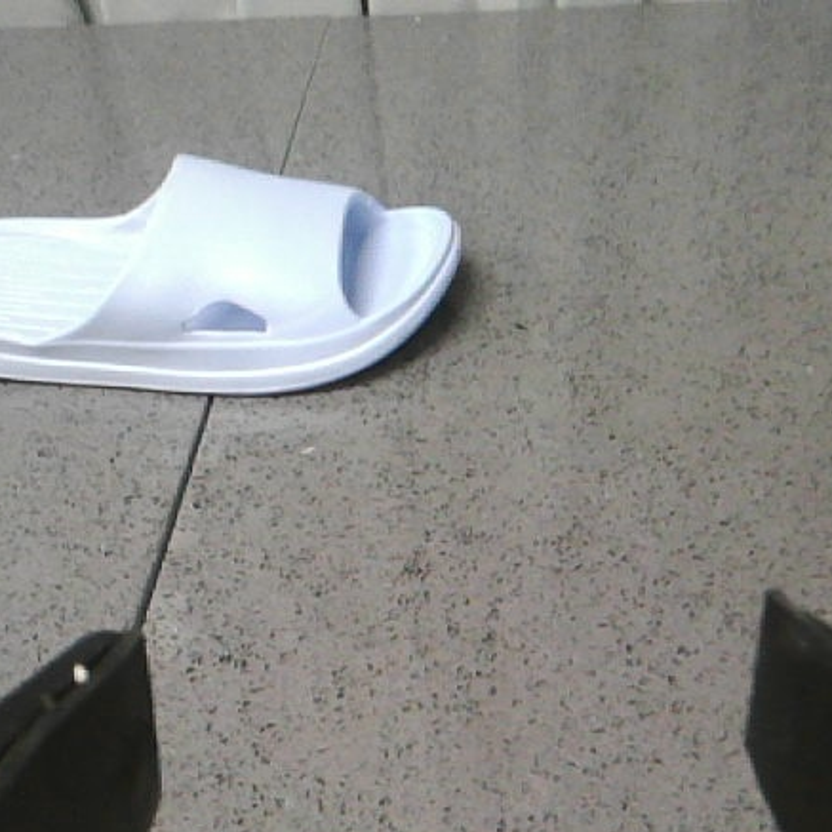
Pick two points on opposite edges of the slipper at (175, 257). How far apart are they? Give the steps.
Physical span ~ 9.6 cm
Endpoints: (166, 388), (183, 156)
Apparent span = sqrt((183 - 166)**2 + (388 - 156)**2) = 233 px
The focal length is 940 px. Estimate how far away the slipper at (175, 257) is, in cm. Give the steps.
Depth = focal length * physical span / apparent span = 940 * 9.6 / 233 = 38.7 cm
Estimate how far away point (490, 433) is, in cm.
34.8
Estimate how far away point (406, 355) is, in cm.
38.3
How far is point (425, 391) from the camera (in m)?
0.367
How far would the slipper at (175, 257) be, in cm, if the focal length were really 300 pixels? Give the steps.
Depth = focal length * physical span / apparent span = 300 * 9.6 / 233 = 12.4 cm
